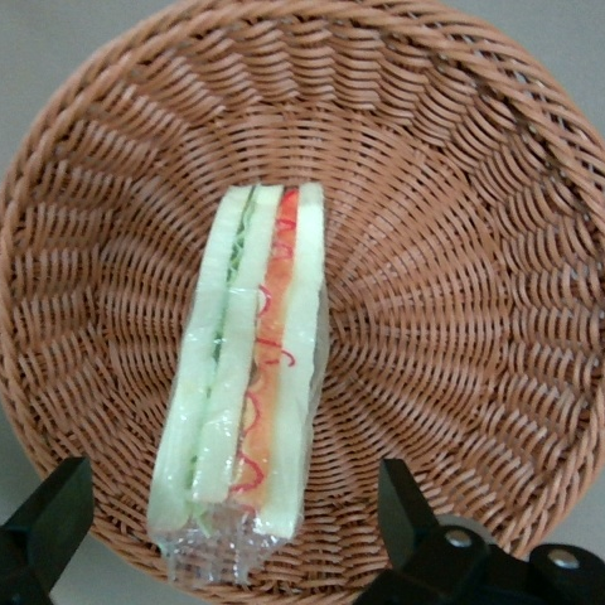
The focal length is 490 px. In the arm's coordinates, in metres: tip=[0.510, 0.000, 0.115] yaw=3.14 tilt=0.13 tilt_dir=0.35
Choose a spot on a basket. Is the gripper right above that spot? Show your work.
Basket: at (473, 226)
Where the gripper would land: (239, 465)
Offset right in the image ≈ 0.097 m
Offset up in the image ≈ 0.074 m
Image right, in the arm's axes = (cos(yaw), sin(yaw)) = (cos(3.14), sin(3.14)) = (-1.000, 0.002)
Image up, in the arm's axes = (-sin(yaw), cos(yaw)) = (-0.002, -1.000)
Move = offset right * image right + offset up * image up = 0.097 * (-1.000, 0.002) + 0.074 * (-0.002, -1.000) = (-0.097, -0.074) m
New position = tip + move = (0.510, 0.000) + (-0.097, -0.074) = (0.413, -0.074) m
Distance to move = sqrt((-0.097)^2 + (-0.074)^2) = 0.122 m
Lined up (within 0.02 m)? 0.122 >= 0.02, so no
